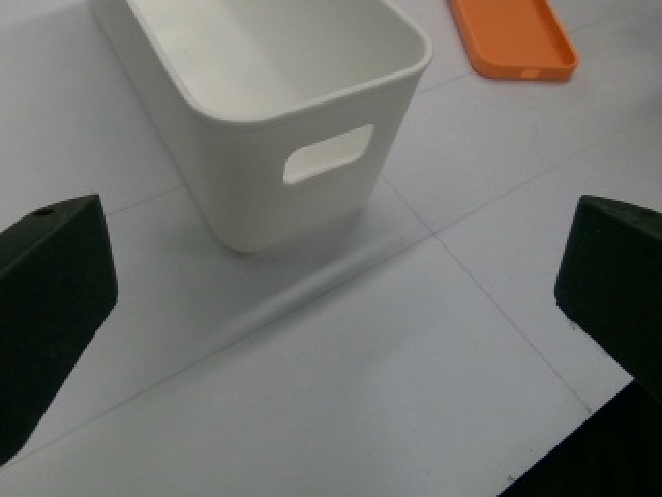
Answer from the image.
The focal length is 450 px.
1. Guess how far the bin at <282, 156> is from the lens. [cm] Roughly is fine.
It's about 16 centimeters away.
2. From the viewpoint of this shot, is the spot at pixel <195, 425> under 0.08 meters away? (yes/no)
No.
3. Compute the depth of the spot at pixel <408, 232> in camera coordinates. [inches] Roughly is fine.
Estimated at 9 inches.
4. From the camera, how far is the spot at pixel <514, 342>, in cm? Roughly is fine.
Around 22 centimeters.
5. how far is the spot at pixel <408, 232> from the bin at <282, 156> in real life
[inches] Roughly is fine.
Straight line: 4 inches.
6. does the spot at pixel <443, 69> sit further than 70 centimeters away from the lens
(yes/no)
No.
